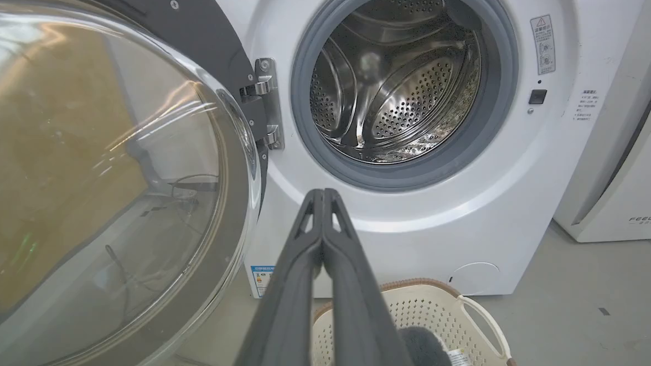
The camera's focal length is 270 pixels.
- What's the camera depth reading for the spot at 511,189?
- Around 0.459 m.
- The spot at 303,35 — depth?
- I'd say 0.370 m.
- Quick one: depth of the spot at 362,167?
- 0.497 m from the camera.
